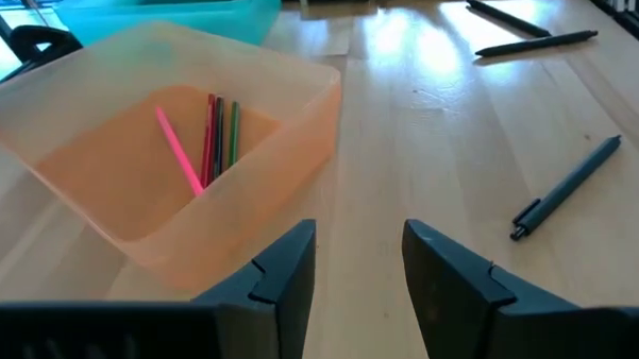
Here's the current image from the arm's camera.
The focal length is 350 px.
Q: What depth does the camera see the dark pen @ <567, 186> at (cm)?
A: 23.6 cm.
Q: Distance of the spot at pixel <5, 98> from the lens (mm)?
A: 319 mm.
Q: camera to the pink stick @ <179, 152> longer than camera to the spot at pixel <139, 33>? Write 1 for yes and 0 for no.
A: 0
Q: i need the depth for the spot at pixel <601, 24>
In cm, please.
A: 39.8 cm.
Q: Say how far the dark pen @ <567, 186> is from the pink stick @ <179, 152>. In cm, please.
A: 31.2 cm.
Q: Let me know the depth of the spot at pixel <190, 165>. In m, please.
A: 0.302 m.
